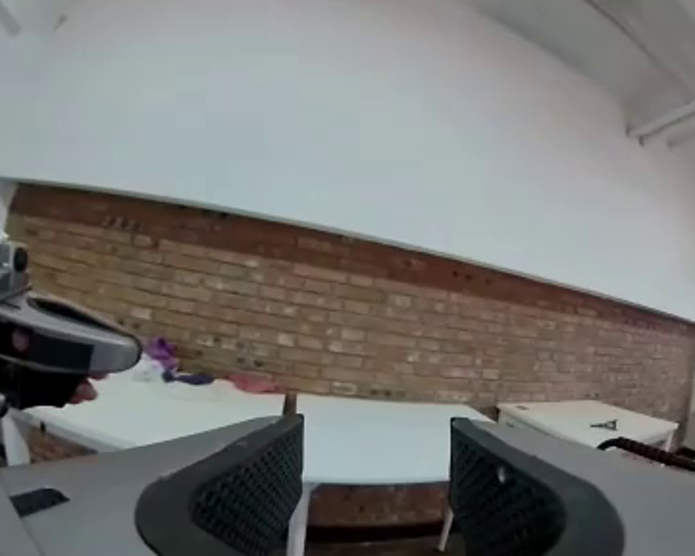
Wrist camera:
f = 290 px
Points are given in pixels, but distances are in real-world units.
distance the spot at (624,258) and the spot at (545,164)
0.84m
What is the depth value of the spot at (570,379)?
1.40m
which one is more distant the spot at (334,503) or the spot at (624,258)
the spot at (624,258)
